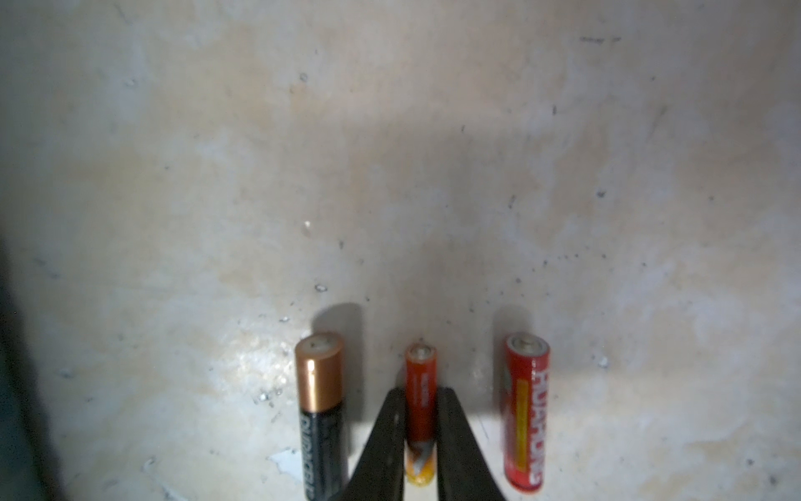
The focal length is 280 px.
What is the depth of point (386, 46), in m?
0.075
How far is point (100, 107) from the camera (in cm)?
7.2
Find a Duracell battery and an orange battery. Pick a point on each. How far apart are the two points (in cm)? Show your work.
Duracell battery: pixel (318, 350), depth ≈ 7.9 cm
Orange battery: pixel (421, 353), depth ≈ 8.6 cm
Offset in the image plane ≈ 2.9 cm
Depth offset = 8.6 - 7.9 = 0.7 cm
Total distance = sqrt(offset in the image plane^2 + depth offset^2) = sqrt(2.9^2 + 0.7^2) = 3.0 cm
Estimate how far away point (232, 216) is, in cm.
7.9
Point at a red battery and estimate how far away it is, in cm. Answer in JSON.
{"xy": [524, 395], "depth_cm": 8.4}
